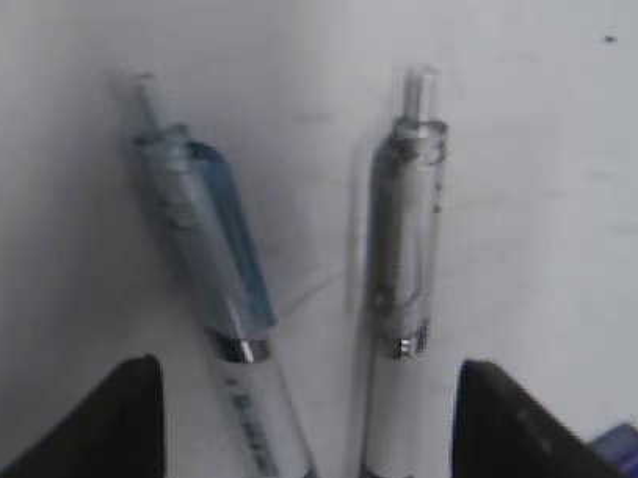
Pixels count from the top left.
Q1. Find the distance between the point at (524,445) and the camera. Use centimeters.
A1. 9.3

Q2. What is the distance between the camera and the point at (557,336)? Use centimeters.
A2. 19.7

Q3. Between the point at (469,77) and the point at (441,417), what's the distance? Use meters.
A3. 0.082

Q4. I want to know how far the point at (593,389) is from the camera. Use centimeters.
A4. 20.6

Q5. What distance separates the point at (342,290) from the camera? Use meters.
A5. 0.173

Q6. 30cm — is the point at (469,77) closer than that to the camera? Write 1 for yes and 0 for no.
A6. 1

